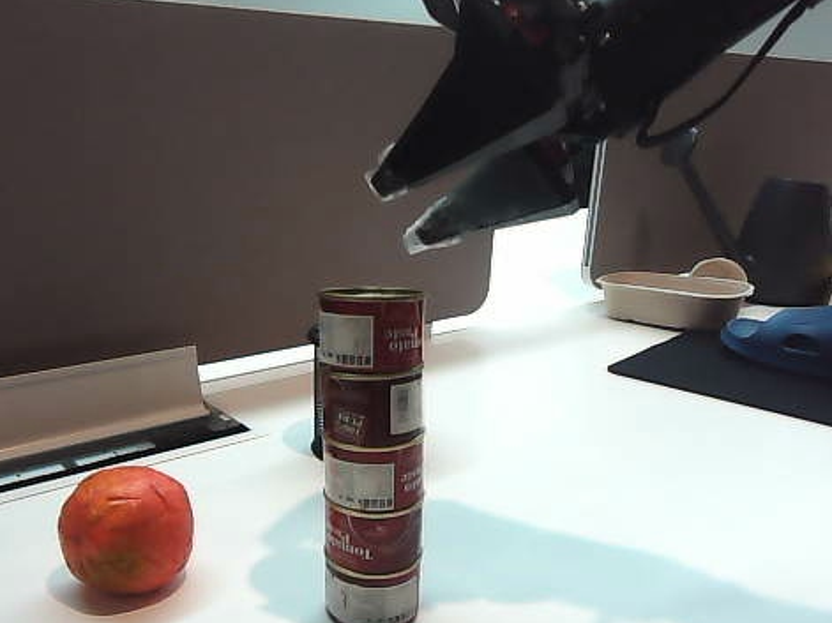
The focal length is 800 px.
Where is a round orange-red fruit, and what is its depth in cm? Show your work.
Position in the image: (128, 514)
Edges: (59, 530), (193, 530)
Span in pixels = 193 - 59 = 134 px
Actual span ≈ 7.0 cm
Distance = focal length · actual span / span in pixels = 800 · 7.0 / 134 = 41.8 cm
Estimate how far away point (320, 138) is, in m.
0.791
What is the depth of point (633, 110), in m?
0.343
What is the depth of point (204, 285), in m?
0.763
